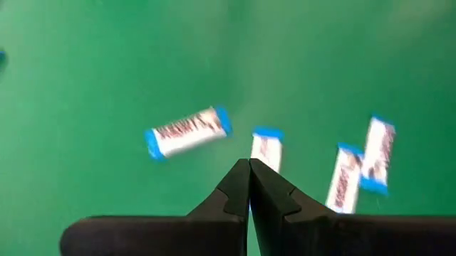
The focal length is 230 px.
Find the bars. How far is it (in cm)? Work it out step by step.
Location: (189, 133)
Opposite edges: (148, 147), (228, 117)
Span in pixels = √((228 − 148)² + (147 − 117)²) = 85 px
Actual span ≈ 9.7 cm
Depth = focal length × actual span ÷ span in pixels = 230 × 9.7 ÷ 85 = 26.2 cm
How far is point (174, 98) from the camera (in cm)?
27.1
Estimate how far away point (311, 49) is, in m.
0.308
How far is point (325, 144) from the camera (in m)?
0.280
